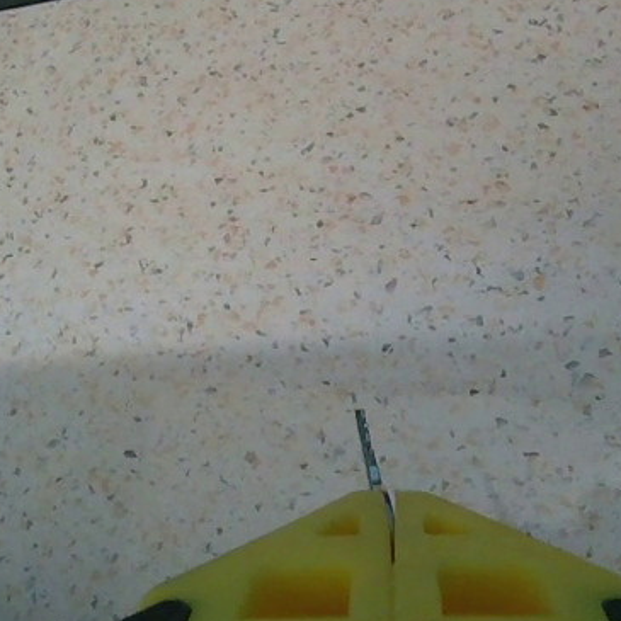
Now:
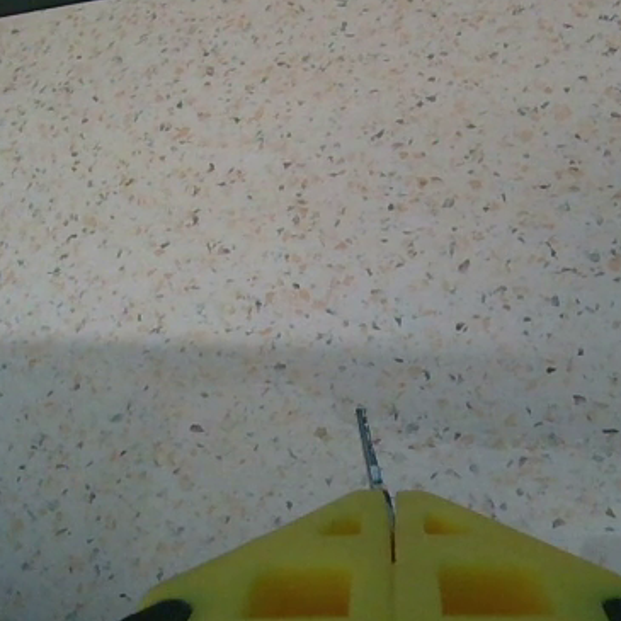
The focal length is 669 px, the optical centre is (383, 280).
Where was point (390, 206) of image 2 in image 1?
[319, 223]
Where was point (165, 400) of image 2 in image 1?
[100, 425]
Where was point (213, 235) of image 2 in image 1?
[146, 254]
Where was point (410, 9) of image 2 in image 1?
[342, 14]
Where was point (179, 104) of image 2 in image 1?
[112, 116]
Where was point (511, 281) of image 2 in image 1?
[436, 301]
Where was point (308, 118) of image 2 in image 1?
[240, 130]
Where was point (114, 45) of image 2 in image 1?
[48, 53]
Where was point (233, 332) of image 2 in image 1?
[166, 355]
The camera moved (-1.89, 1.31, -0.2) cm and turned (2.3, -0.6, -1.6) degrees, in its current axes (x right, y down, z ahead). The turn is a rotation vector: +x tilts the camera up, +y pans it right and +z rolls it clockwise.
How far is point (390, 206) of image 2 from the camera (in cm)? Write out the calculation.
In image 1: (319, 223)
Lens distortion: small
Corrected for the turn = (319, 223) rotated by (-2.3, 0.6, 1.6) degrees = (327, 248)
Disparity in x = 327 − 390 = -63 px
Pixels from centre = 327 − 383 = -56 px
Depth = (focal length × move right − pixels from centre × move ahead) ÷ disparity = (669 × (-1.89) − (-56) × (-0.2)) ÷ (-63) = (-1264.41 − 11.2) ÷ (-63) = -1275.61 ÷ (-63) = 20.2 cm
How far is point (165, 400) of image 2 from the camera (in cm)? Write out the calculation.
In image 1: (100, 425)
Lens distortion: small
Corrected for the turn = (100, 425) rotated by (-2.3, 0.6, 1.6) degrees = (101, 445)
Disparity in x = 101 − 165 = -64 px
Pixels from centre = 101 − 383 = -282 px
Depth = (focal length × move right − pixels from centre × move ahead) ÷ disparity = (669 × (-1.89) − (-282) × (-0.2)) ÷ (-64) = (-1264.41 − 56.4) ÷ (-64) = -1320.81 ÷ (-64) = 20.6 cm
